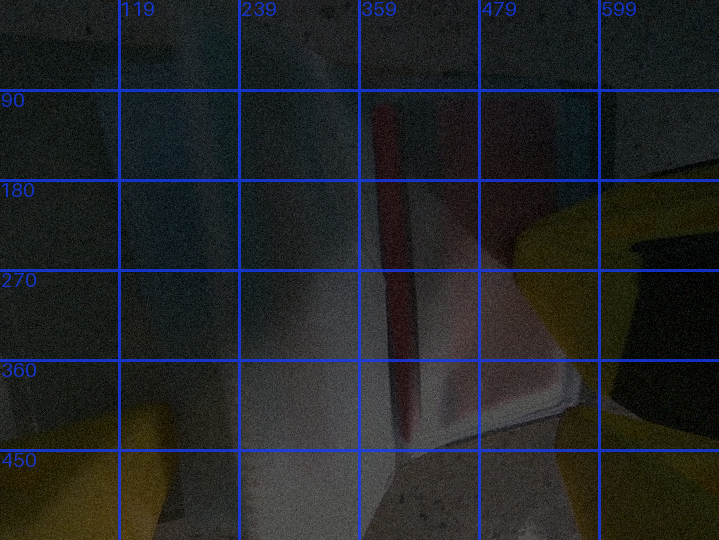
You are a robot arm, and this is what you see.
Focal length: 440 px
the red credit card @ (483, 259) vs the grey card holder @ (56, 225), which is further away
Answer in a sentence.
Measured from the camera, the farther of the red credit card @ (483, 259) and the grey card holder @ (56, 225) is the red credit card.
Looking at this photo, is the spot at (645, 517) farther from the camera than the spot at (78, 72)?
No.
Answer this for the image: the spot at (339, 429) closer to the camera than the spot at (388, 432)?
Yes.
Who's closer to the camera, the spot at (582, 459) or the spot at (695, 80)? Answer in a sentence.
Of the spot at (582, 459) and the spot at (695, 80), the camera is closer to the spot at (582, 459).
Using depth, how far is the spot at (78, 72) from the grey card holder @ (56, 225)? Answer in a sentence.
Between the spot at (78, 72) and the grey card holder @ (56, 225), the distance is 3.1cm.
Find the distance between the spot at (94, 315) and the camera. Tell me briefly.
The spot at (94, 315) appears at a camera distance of 9.1cm.
